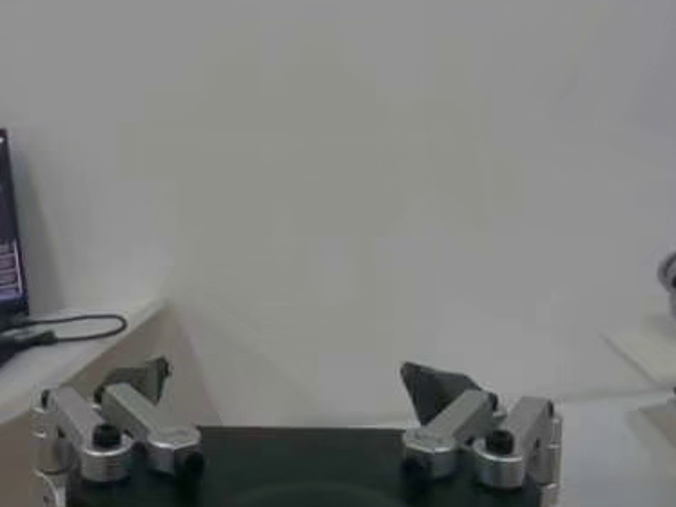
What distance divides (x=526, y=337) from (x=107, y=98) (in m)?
0.593

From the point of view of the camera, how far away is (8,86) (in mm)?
745

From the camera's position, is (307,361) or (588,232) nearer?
(588,232)

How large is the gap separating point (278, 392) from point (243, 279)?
0.151 meters

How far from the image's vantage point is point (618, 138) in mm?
685

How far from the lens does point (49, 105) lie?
2.439 ft

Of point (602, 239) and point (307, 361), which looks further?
point (307, 361)

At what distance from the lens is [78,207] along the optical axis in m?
0.760

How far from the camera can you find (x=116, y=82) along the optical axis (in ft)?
2.395

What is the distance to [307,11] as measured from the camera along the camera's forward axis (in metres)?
0.695

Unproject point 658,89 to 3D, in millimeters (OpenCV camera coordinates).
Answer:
(340, -176, 673)

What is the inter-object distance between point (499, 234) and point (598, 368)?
0.189 m

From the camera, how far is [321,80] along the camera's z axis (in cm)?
70.6

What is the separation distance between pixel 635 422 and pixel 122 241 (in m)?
0.601

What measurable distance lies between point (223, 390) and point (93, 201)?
11.91 inches

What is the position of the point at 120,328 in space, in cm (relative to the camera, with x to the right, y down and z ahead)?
(-22.5, 7.8, 59.5)

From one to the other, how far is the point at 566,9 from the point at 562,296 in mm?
317

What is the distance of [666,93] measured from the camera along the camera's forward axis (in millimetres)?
673

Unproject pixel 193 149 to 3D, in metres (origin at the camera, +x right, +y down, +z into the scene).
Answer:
(-0.184, -0.131, 0.733)

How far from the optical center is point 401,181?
714 mm
